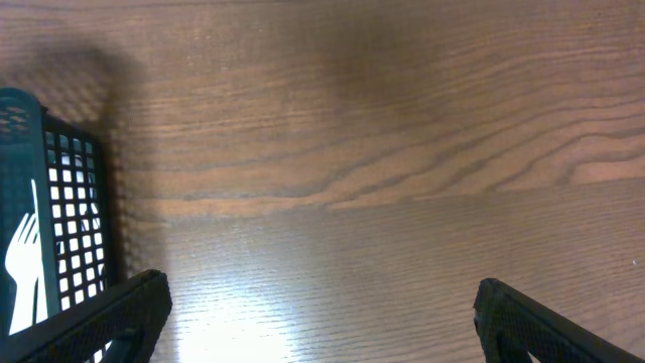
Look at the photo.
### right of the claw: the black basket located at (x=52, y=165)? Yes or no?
no

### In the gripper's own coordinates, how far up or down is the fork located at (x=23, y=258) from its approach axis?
98 mm down

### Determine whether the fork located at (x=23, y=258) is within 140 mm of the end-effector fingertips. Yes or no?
no

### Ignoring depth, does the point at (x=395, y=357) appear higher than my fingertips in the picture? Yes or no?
no

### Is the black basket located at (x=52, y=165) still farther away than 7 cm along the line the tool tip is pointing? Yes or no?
yes

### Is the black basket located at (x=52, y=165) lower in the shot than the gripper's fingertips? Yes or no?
no

